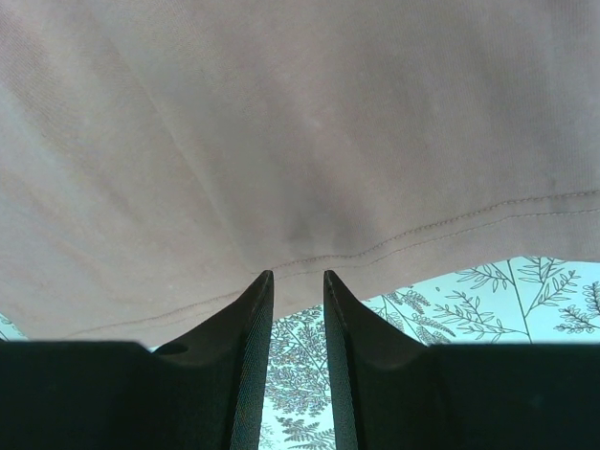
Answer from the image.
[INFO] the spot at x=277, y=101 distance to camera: 0.138m
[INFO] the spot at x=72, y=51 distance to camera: 0.137m
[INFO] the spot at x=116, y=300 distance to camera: 0.222m
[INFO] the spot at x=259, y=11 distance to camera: 0.121m
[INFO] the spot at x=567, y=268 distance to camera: 0.164m
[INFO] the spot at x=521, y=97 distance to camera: 0.126m
